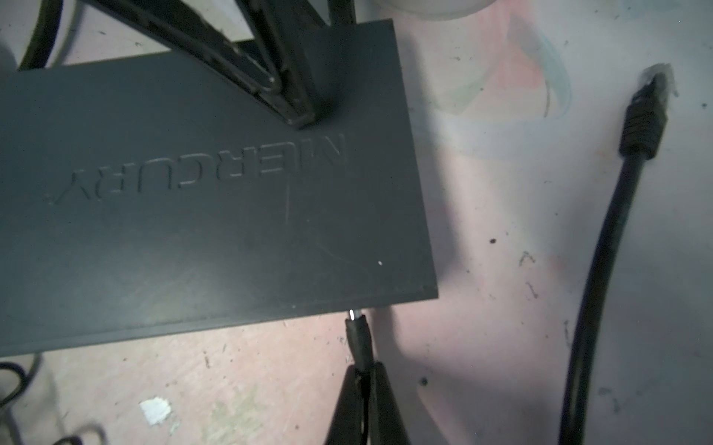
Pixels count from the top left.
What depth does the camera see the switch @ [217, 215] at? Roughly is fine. 4 inches.
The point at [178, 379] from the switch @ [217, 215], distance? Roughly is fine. 3 inches.
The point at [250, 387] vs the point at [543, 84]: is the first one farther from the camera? No.
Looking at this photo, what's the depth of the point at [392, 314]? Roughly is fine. 4 inches.
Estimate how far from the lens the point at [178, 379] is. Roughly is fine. 4 inches.
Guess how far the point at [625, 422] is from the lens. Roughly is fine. 4 inches.
